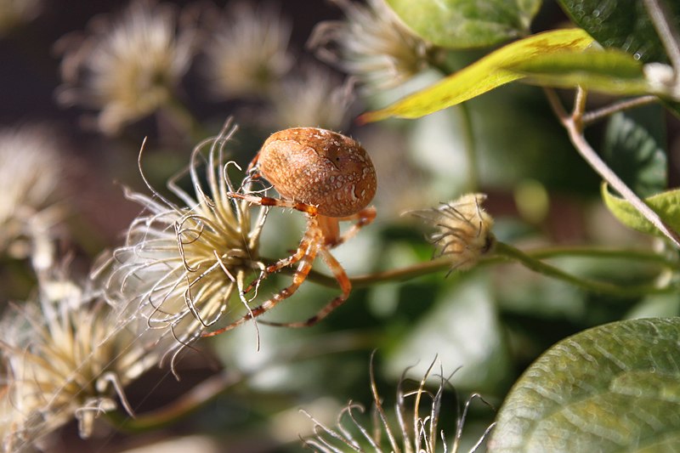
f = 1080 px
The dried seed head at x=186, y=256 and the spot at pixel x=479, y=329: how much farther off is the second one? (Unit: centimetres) ~3cm
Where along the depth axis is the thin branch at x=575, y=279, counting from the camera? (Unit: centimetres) ~13cm
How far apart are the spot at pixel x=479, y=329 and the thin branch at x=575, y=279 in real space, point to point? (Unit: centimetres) ~3cm
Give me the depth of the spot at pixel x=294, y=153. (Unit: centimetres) ~12cm
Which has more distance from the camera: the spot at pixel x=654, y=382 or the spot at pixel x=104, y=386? The spot at pixel x=104, y=386
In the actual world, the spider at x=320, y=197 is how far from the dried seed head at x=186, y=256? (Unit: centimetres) ~2cm
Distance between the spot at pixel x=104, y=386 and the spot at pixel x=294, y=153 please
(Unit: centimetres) ~5cm
